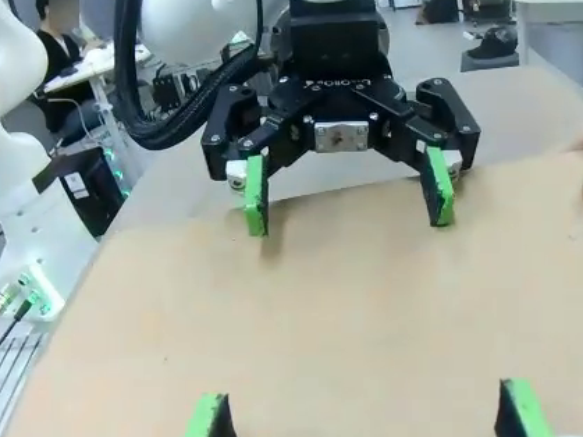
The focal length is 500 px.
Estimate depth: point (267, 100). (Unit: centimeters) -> 30.0 cm.
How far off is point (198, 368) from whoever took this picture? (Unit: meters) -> 0.187 m.
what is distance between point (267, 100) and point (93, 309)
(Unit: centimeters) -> 15.7 cm.
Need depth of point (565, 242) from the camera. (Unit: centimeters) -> 21.2 cm.
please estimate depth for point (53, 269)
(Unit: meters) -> 0.665 m.
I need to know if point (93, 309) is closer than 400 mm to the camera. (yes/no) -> Yes.
